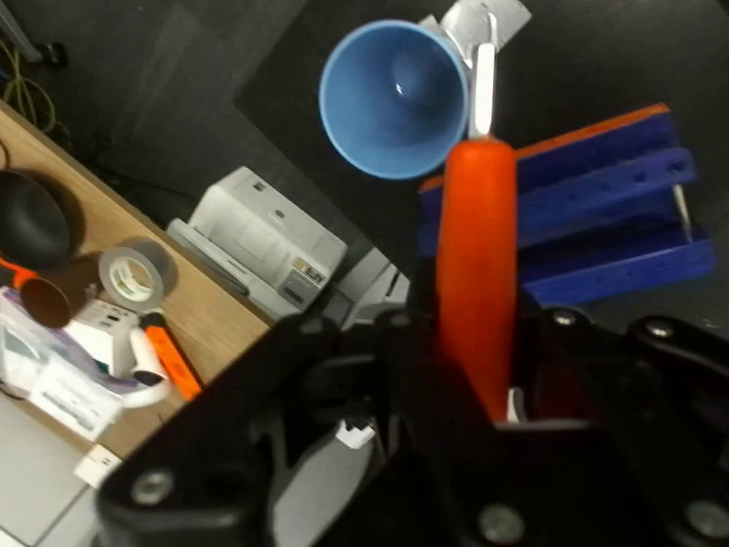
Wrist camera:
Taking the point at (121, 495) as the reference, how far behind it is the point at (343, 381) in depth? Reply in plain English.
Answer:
The offset in depth of the point at (343, 381) relative to the point at (121, 495) is 0.041 m.
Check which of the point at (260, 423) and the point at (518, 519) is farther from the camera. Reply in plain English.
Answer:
Comparing the point at (518, 519) and the point at (260, 423), the more distant object is the point at (260, 423).
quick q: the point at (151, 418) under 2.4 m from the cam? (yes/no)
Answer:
yes
